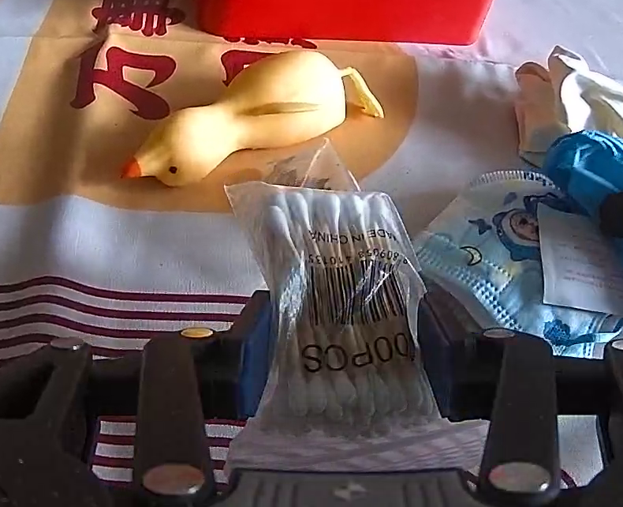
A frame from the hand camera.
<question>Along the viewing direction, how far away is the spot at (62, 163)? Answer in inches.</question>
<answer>9.0</answer>
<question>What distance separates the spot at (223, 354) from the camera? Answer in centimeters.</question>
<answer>10.0</answer>
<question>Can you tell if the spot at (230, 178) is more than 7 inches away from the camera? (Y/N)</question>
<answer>Y</answer>
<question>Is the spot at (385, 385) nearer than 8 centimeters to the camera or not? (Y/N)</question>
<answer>N</answer>
